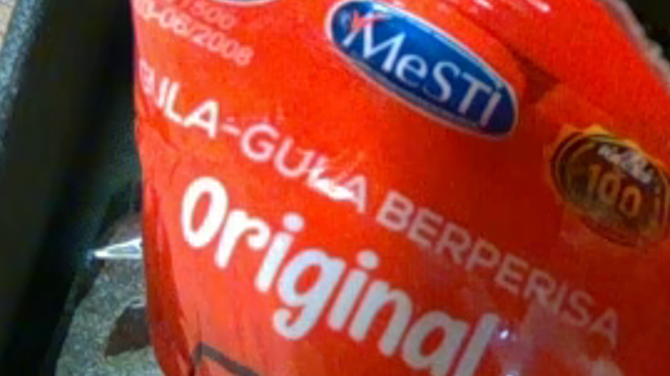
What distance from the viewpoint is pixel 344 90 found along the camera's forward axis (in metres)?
0.073

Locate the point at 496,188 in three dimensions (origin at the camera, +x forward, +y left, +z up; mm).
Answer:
(68, -14, 0)

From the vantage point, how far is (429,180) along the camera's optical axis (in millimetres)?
68

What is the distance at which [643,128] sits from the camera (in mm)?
72

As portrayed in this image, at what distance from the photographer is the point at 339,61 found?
0.074 meters

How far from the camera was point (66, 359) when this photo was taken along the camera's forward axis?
0.502 feet

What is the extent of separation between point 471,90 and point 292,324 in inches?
1.01

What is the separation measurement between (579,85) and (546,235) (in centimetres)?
1.7

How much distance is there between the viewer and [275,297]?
6.8cm

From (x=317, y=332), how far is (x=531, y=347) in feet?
0.057

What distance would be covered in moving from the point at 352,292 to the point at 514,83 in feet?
0.080

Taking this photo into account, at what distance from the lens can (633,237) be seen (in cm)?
6.7

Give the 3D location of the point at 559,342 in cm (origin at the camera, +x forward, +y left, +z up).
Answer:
(6.3, -1.8, -1.2)

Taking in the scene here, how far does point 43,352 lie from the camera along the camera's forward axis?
155 millimetres

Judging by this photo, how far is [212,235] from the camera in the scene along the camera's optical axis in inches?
2.82

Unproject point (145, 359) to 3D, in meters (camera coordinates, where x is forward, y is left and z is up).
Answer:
(0.151, 0.033, -0.031)

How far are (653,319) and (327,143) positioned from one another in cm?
3.2
